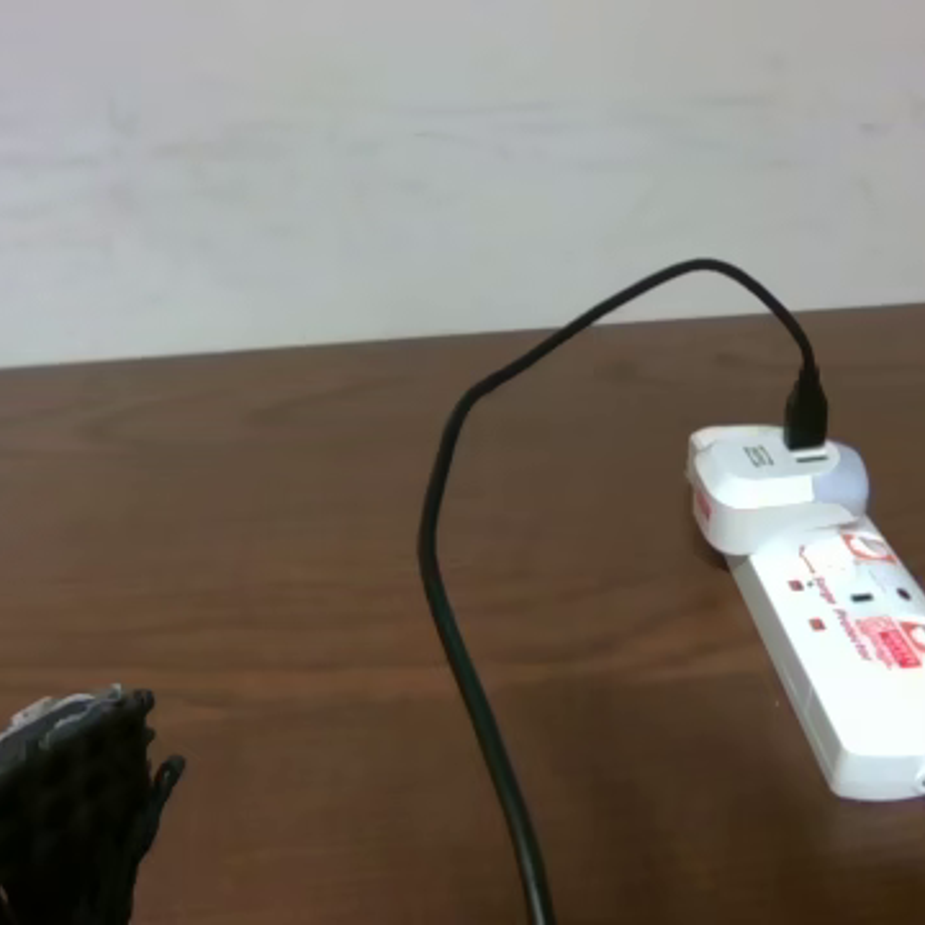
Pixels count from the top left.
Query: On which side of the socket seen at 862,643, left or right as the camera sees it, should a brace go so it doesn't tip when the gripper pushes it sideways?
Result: right
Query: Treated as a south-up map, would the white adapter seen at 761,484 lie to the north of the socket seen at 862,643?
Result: no
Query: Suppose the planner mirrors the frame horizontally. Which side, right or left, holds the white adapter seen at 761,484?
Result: left
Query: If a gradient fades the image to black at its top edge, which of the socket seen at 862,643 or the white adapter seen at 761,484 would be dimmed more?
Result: the white adapter
